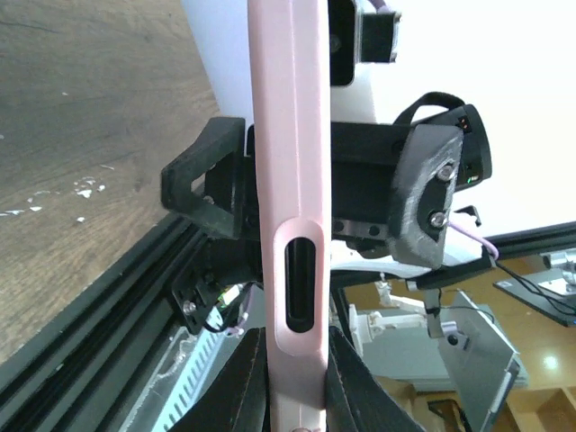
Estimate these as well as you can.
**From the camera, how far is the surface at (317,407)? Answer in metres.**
0.073m.

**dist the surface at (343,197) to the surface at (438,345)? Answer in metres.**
0.888m.

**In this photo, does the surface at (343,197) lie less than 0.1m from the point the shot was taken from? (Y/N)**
N.

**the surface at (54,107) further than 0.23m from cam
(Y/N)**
Y.

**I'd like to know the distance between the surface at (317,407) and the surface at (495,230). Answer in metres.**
0.769m.

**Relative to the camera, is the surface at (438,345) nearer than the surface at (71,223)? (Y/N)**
N.

